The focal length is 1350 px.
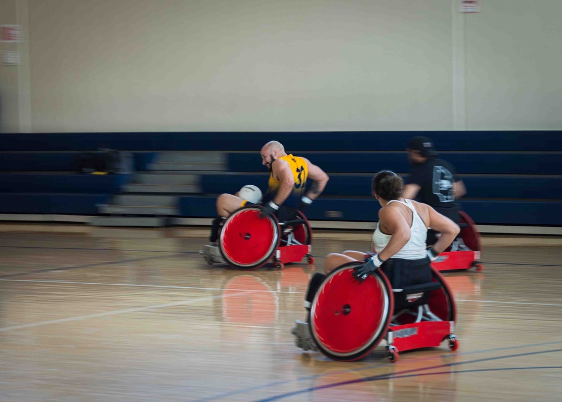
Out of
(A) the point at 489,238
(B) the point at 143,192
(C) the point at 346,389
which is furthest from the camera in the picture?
(B) the point at 143,192

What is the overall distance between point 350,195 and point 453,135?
5.60 ft

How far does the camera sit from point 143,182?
19766 mm

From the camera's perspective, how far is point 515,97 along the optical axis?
18.7 metres

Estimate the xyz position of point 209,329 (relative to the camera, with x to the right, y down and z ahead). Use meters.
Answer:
(-0.42, 0.75, 7.92)

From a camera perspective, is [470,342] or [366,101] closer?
[470,342]

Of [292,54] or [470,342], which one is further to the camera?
[292,54]

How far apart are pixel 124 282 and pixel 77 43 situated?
12100 millimetres

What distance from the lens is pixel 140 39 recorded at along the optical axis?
21766 millimetres

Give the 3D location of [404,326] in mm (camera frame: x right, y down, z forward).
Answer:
(603, 613, 6625)

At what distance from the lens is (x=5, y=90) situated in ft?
75.0

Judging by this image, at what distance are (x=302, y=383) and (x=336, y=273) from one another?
2.56 ft

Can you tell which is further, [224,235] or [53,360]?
[224,235]

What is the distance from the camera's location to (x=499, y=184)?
1677 centimetres

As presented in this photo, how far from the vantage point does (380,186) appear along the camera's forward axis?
6.64 meters

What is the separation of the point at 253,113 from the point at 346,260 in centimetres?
1415

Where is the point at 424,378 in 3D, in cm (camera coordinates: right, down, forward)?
(64, 79, 605)

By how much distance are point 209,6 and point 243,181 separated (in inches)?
151

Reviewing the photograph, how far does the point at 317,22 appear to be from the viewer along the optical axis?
2009 cm

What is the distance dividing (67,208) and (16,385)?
13363 mm

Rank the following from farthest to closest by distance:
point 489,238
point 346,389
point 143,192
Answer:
1. point 143,192
2. point 489,238
3. point 346,389

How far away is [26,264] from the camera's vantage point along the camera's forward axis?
1275 centimetres

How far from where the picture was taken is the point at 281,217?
1192 cm
